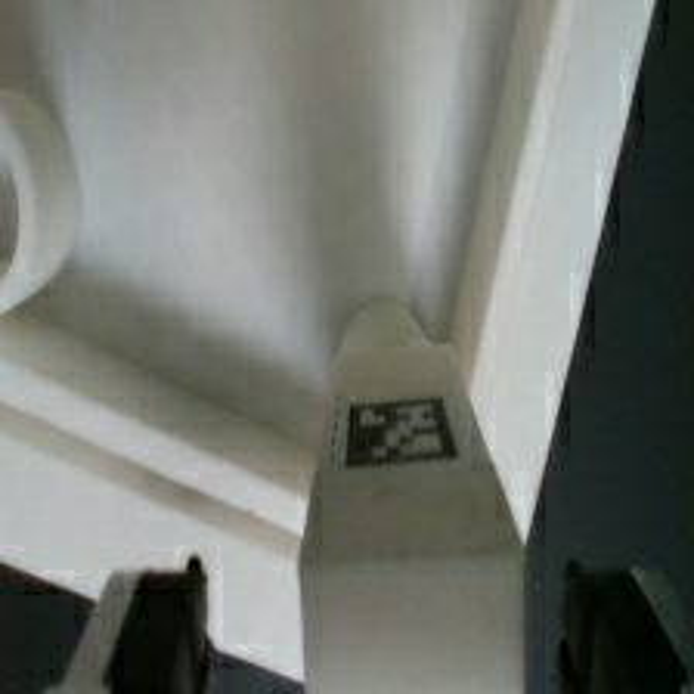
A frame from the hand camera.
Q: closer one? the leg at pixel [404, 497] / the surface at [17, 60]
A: the leg at pixel [404, 497]
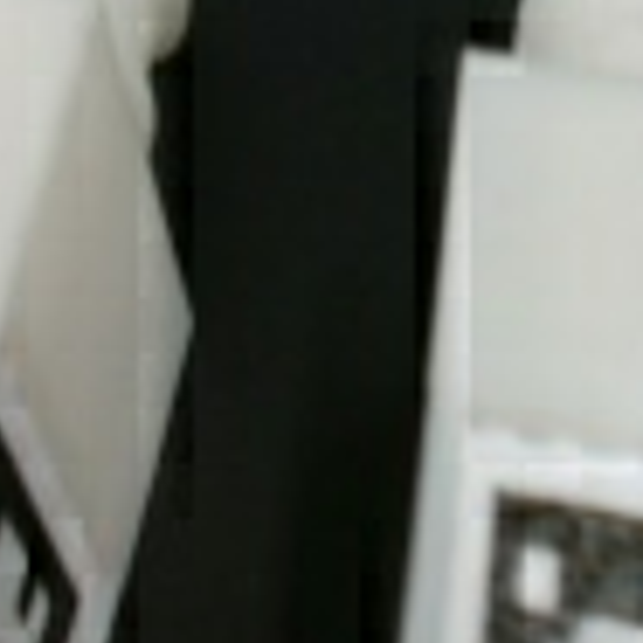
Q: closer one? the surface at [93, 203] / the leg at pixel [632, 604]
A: the leg at pixel [632, 604]
